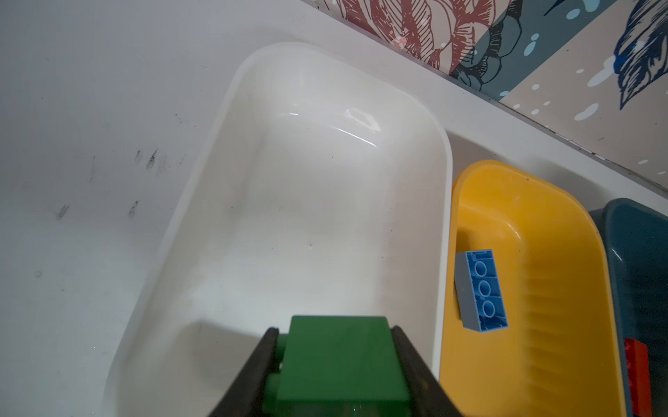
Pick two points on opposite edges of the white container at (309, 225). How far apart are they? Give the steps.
Real size ~ 16.4 cm
Opposite edges: (173, 216), (442, 327)
Size in pixels = sqrt((442 - 173)**2 + (327 - 216)**2) = 291 px
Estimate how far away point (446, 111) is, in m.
0.284
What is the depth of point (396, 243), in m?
0.207
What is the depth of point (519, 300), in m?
0.244
